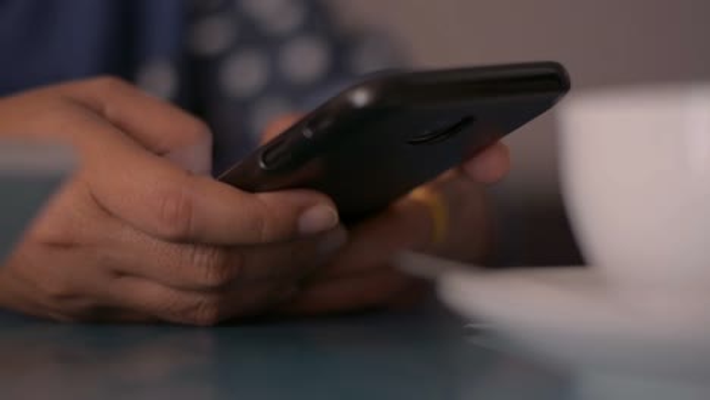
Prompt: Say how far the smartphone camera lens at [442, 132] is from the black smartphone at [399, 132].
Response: 2.7 cm.

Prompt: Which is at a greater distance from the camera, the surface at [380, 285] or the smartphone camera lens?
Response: The surface at [380, 285].

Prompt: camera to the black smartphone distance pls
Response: 40.3 cm.

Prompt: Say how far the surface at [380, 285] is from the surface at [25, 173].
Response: 23.3 cm.

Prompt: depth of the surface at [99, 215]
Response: 47.0 cm.

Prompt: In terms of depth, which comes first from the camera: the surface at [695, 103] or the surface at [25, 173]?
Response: The surface at [25, 173].

